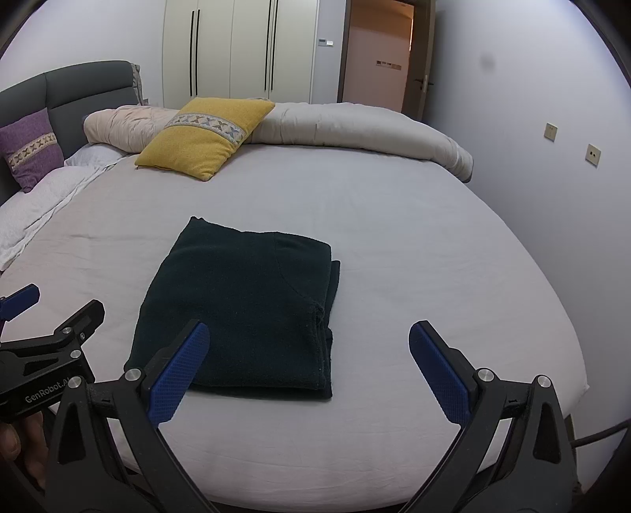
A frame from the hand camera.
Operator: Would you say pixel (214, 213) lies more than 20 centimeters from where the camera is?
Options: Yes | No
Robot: Yes
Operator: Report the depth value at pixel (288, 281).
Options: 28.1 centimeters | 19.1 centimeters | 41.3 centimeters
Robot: 28.1 centimeters
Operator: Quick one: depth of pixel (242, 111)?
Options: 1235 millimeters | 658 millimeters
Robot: 658 millimeters
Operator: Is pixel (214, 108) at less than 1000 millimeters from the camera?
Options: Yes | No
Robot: Yes
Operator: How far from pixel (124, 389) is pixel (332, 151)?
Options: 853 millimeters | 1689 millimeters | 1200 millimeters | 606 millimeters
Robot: 853 millimeters
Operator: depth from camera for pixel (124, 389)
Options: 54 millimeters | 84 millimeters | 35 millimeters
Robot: 54 millimeters
